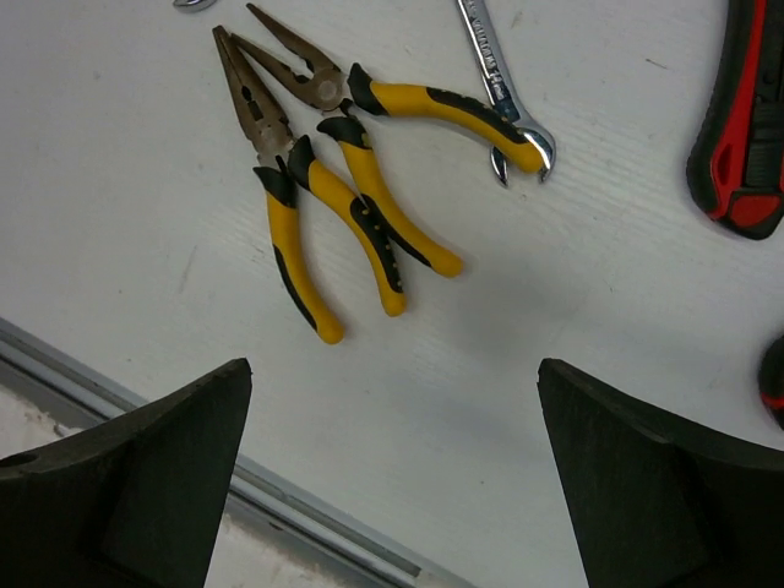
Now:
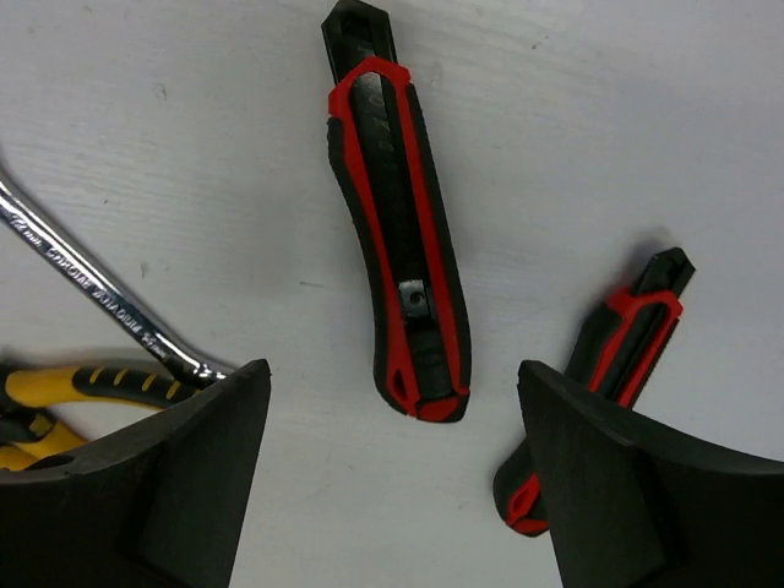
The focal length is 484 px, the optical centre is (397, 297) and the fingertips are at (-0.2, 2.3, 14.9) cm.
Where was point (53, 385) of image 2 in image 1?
[408, 90]
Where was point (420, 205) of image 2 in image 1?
out of view
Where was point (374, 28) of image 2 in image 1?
out of view
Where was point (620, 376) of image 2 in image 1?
out of view
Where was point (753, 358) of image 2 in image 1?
out of view
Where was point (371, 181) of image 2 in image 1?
out of view
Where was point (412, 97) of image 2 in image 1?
out of view
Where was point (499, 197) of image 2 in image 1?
out of view
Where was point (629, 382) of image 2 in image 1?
out of view
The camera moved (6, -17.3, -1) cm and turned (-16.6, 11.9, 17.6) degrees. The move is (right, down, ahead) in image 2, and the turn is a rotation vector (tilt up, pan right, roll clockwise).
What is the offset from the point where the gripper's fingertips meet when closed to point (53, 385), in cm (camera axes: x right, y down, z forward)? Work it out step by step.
Match in image 1: (408, 90)
Lens distortion: small
With the camera's turn undone = (408, 90) rotated by (16.6, -11.9, -17.6) degrees = (196, -89)
Shift in y = -89 - 385 = -474 px
Pixels from centre = -89 - 297 = -386 px
Depth = (focal length · move down - pixels from centre · move ahead) / shift = (484 · (-17.3) - (-386) · (-1)) / (-474) = (-8373.2 - 386) / (-474) = -8759.2 / (-474) = 18.5 cm
Right of the camera ≈ -13.4 cm
Down from the camera ≈ 3.4 cm
Offset = (right, down, depth) - fingertips = (-13.4, 3.4, 18.5) - (-0.2, 2.3, 14.9) = (-13.2, 1.1, 3.6) cm
Between the fingers? no
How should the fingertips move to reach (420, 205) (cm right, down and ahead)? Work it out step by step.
Match in image 1: out of view, so can't triangulate
Depth ≈ 16.1 cm
Right of the camera = (x - centre x) · depth / focal length = (420 - 397) · 16.1 / 484 = 0.8 cm
Down from the camera = (y - centre y) · depth / focal length = (205 - 297) · 16.1 / 484 = -3.1 cm
Offset = (right, down, depth) - fingertips = (0.8, -3.1, 16.1) - (-0.2, 2.3, 14.9) = (1.0, -5.4, 1.2) cm
Between the fingers? no
